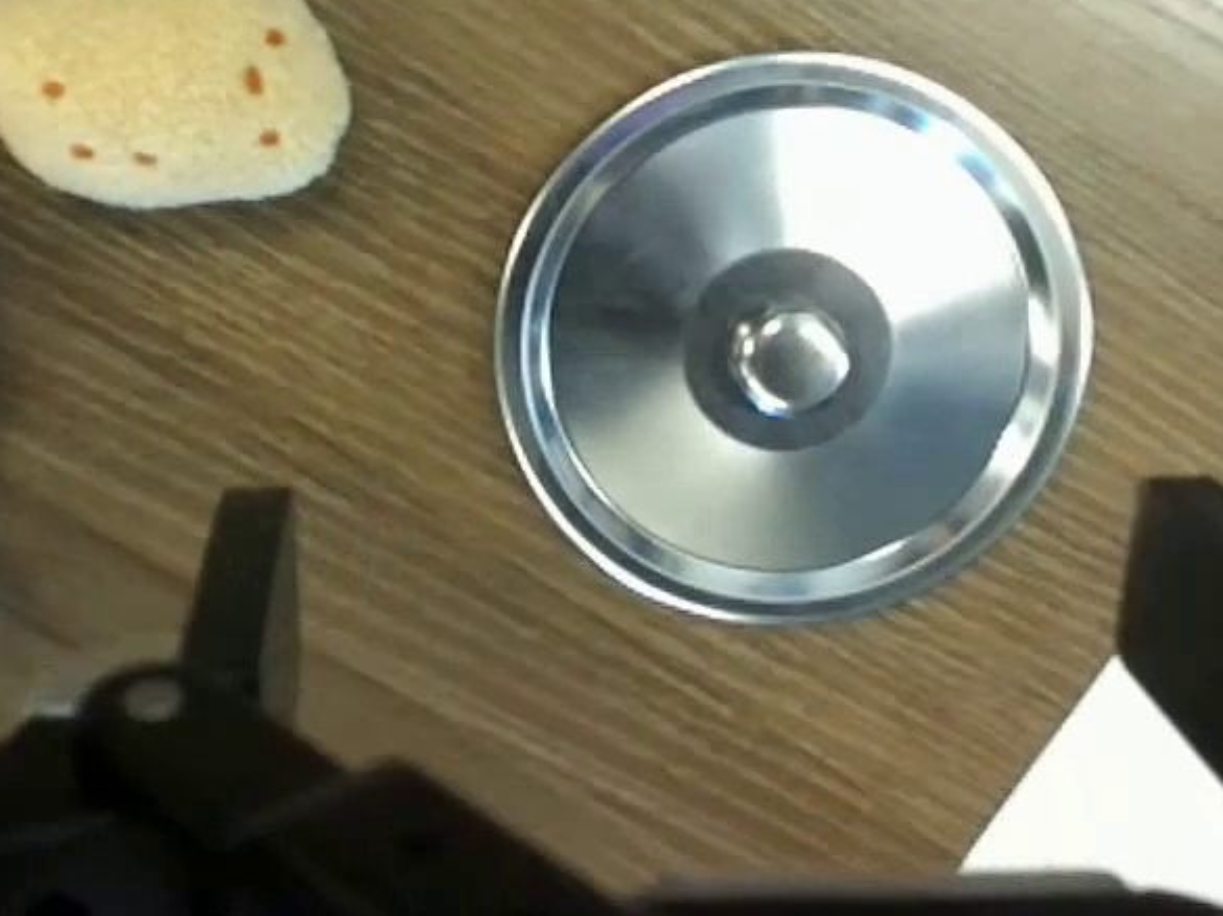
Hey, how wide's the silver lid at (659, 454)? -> 10.2 centimetres
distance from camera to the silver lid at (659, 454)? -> 27.1 centimetres
